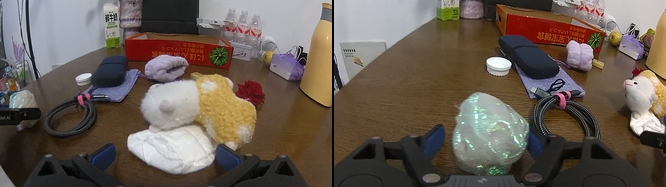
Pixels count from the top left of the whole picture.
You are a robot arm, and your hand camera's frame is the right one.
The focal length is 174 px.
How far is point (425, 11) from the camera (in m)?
0.760
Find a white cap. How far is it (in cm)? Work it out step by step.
Location: (498, 66)
Edges: (486, 66), (511, 66)
Apparent span = 511 - 486 = 25 px
Actual span ≈ 4.0 cm
Depth = focal length · actual span / apparent span = 174 · 4.0 / 25 = 27.8 cm
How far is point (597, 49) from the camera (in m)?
0.455
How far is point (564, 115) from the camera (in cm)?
20.5
